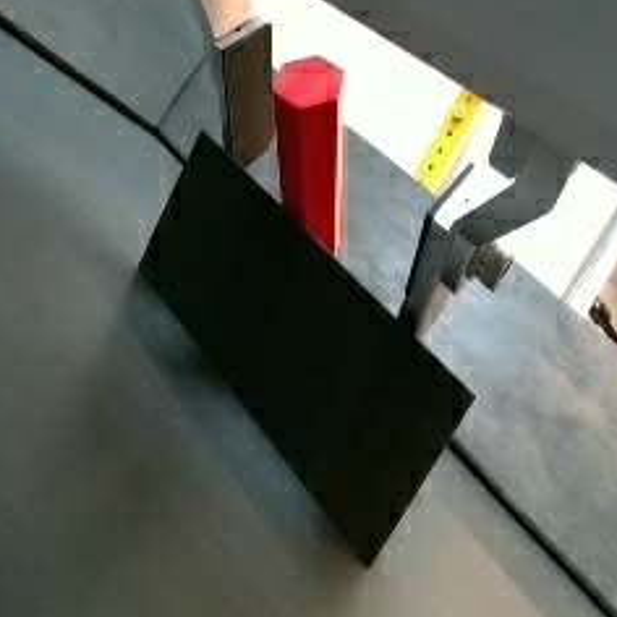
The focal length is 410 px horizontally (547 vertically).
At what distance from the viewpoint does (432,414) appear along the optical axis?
4.57 inches

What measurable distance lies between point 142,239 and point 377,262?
0.27 m

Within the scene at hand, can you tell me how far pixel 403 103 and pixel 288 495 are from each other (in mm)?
549

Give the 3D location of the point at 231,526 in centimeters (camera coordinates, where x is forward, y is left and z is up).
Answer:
(9.2, 1.7, -3.7)

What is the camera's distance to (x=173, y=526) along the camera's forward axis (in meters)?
0.08

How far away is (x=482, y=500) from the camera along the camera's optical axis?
0.28 m

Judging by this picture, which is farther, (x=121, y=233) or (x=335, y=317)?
(x=121, y=233)

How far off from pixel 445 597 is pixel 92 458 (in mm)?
119

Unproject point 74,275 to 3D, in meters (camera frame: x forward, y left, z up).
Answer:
(0.123, 0.072, 0.008)

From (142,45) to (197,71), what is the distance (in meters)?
0.10

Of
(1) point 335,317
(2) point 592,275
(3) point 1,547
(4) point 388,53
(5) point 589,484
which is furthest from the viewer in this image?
(4) point 388,53

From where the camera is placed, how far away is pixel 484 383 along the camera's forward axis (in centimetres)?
36.0

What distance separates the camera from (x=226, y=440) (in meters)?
0.12

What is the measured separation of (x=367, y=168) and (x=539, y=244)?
8.68 inches

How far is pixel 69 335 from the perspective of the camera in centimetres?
10.0

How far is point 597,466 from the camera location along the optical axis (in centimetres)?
33.5

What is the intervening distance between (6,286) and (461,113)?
0.53 metres

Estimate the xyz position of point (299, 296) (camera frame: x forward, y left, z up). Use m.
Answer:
(0.134, 0.003, 0.003)

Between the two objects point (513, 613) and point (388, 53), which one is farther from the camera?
point (388, 53)

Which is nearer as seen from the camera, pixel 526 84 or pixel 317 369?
pixel 526 84

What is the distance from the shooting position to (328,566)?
0.11 m

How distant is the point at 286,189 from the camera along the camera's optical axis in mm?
138

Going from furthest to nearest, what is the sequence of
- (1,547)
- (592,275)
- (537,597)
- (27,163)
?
(592,275), (537,597), (27,163), (1,547)
